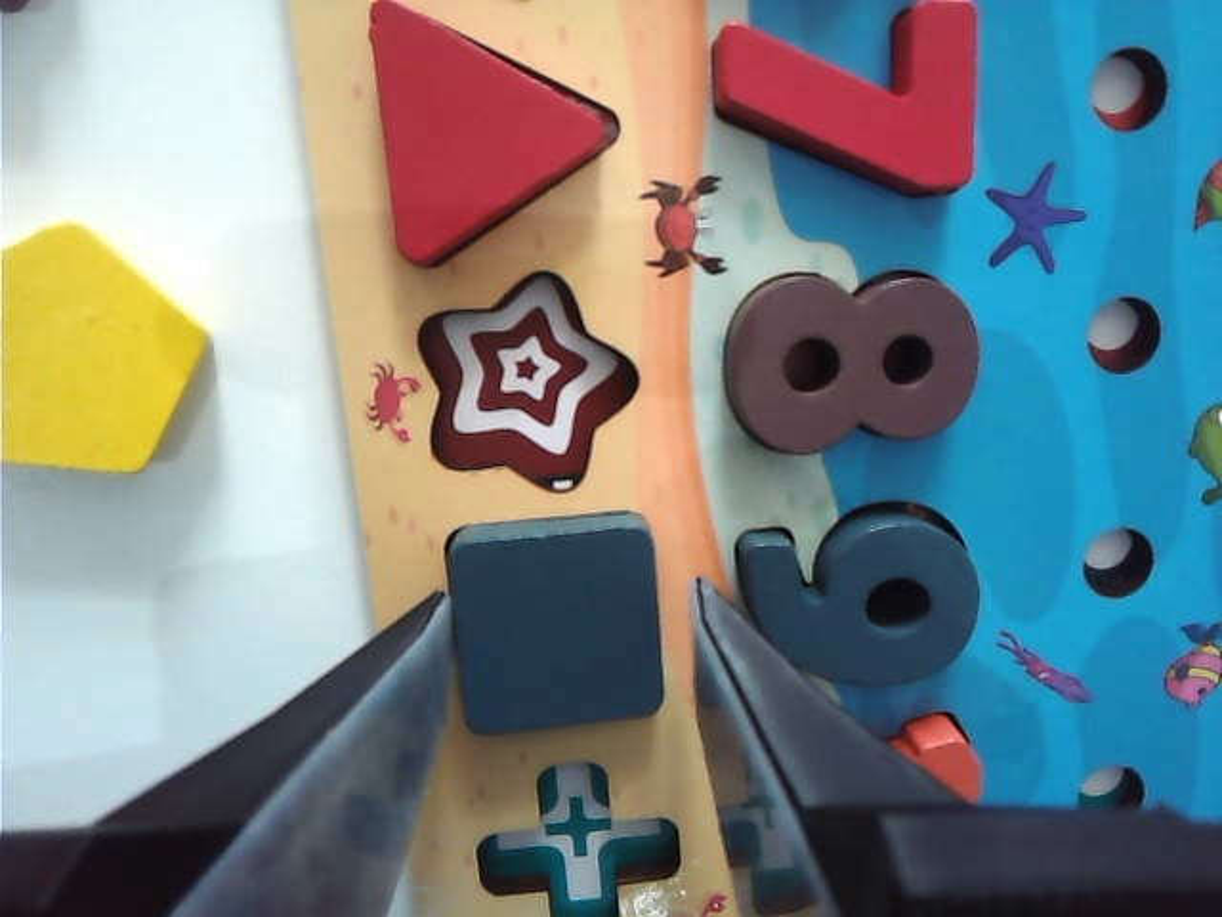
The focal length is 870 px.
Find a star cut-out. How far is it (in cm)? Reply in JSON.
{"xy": [527, 373], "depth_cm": 14.2}
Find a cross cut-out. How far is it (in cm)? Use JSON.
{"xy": [579, 839], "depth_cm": 15.2}
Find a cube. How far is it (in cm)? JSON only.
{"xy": [556, 621], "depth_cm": 13.2}
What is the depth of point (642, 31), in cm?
13.1
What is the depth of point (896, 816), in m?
0.045
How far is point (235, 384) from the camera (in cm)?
13.9
